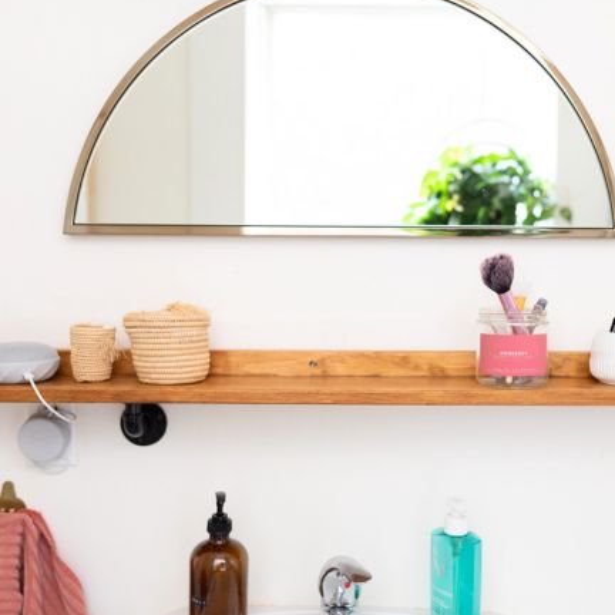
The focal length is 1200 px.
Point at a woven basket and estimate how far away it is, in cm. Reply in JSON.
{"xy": [170, 343], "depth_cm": 156.2}
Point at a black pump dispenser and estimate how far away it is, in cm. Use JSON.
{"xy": [218, 594], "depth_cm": 159.3}
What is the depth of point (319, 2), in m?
1.683
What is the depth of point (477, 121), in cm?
168.3
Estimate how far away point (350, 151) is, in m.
1.689
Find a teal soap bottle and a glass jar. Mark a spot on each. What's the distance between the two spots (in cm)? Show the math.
Teal soap bottle: at (456, 587), depth: about 162.1 cm
Glass jar: at (513, 349), depth: about 156.9 cm
Offset in the image plane: about 33.0 cm
Depth offset = 162.1 - 156.9 = 5.2 cm
Distance = sqrt(offset in the image plane^2 + depth offset^2) = sqrt(33.0^2 + 5.2^2) = 33.4 cm
